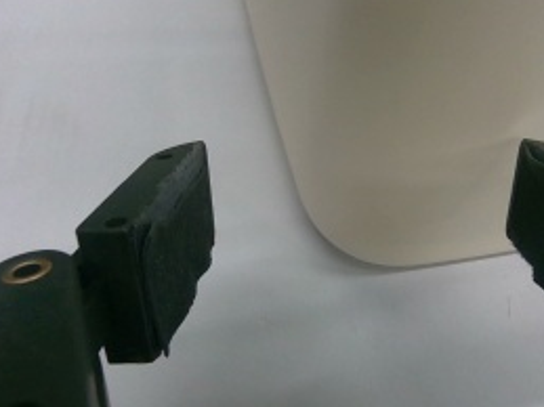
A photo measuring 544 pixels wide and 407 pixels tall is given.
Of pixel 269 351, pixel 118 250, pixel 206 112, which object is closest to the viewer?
pixel 118 250

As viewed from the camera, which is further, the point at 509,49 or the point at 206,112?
the point at 206,112

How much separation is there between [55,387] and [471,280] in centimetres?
14.4

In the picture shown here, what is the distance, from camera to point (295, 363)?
142 millimetres

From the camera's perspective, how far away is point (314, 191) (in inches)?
5.65

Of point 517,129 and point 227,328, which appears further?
point 227,328

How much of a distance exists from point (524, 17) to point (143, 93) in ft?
0.550

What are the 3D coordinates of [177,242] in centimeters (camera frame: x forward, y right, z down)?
(8.9, -1.7, 0.7)

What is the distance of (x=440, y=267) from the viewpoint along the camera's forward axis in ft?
0.535

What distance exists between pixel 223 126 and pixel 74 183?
6.1 cm

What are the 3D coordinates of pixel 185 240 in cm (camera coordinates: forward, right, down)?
(9.3, -1.6, 0.7)

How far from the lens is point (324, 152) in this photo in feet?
0.387

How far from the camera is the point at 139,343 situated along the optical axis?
0.261 ft

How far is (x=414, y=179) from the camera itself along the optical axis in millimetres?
113

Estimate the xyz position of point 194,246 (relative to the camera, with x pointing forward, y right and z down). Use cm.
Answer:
(9.8, -1.6, 0.9)

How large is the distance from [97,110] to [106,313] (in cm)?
14.2

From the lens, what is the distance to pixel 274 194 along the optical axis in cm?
17.9

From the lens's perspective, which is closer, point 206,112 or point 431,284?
point 431,284

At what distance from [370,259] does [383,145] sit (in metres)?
0.058

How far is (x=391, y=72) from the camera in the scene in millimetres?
87

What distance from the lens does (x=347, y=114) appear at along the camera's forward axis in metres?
0.101

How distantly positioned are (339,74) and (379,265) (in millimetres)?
87

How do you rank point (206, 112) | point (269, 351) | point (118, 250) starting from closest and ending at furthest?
point (118, 250) < point (269, 351) < point (206, 112)
